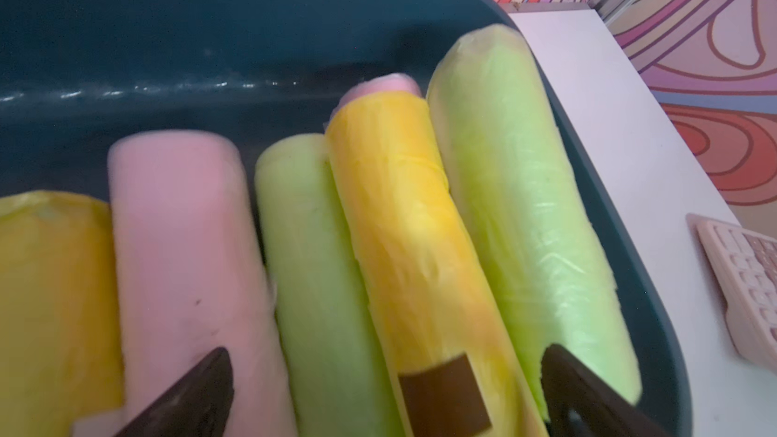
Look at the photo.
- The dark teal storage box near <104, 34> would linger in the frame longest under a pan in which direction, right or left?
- Left.
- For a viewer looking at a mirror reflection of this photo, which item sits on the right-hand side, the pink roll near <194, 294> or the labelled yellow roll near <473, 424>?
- The pink roll.
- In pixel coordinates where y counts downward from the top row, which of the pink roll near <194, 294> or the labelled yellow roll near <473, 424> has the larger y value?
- The labelled yellow roll.
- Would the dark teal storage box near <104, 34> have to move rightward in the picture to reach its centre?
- Yes.
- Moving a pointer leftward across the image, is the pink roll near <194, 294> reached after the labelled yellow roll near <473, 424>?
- Yes.
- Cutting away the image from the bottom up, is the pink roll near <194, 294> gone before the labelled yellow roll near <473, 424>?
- No.
